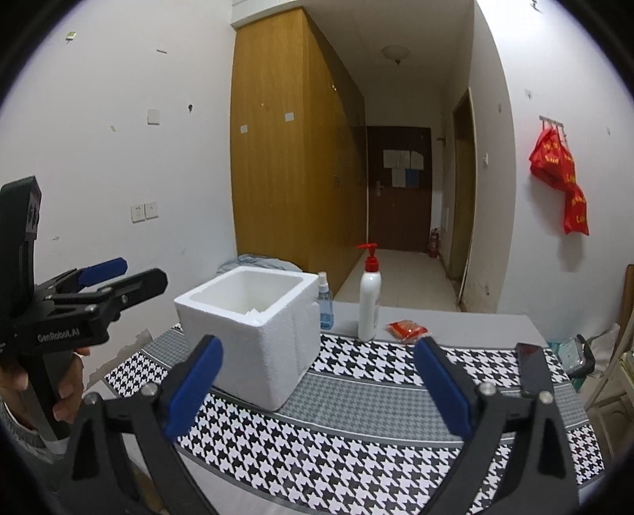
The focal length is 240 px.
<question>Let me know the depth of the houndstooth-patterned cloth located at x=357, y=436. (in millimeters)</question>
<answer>272 mm</answer>
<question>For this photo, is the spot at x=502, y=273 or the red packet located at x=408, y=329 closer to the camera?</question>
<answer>The red packet located at x=408, y=329</answer>
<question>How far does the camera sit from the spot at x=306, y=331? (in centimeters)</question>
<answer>37.8 cm</answer>
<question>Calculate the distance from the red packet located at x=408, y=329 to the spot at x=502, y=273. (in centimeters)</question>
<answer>114.1 cm</answer>
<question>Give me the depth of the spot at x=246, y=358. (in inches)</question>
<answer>11.3 in</answer>
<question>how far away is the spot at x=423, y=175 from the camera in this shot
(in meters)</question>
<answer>3.361 m</answer>
